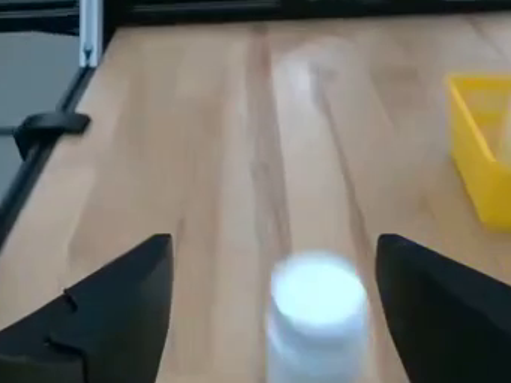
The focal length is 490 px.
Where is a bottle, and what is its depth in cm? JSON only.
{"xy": [318, 319], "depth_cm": 17.9}
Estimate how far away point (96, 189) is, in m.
0.354
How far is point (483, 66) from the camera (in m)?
0.474
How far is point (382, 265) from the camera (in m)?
0.102
